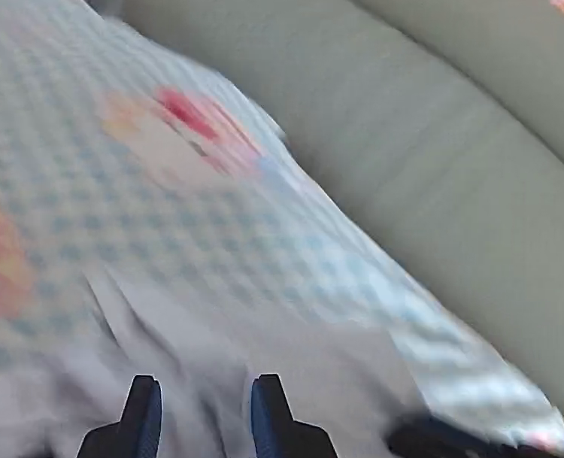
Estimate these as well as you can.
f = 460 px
Operator: What's the camera's distance to the surface at (554,326)?
1) 111.3 cm 2) 50.8 cm
Robot: 2) 50.8 cm
Operator: Depth ordering question: the surface at (442,286) in front of the surface at (150,238) relative to the camera?
1) Yes 2) No
Robot: 2) No
Operator: how about the surface at (332,40), is it farther than 40 cm from the camera
1) Yes 2) No
Robot: 1) Yes
